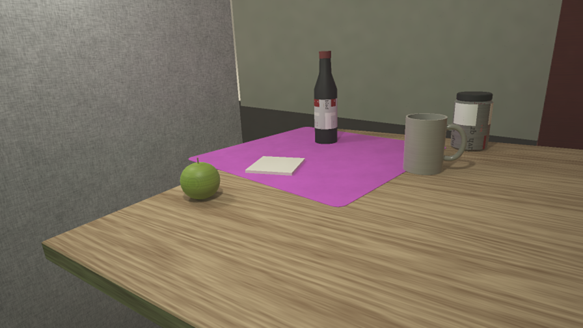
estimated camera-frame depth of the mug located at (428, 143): 64 centimeters.
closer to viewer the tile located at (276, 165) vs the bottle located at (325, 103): The tile.
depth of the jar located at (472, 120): 77 centimeters.
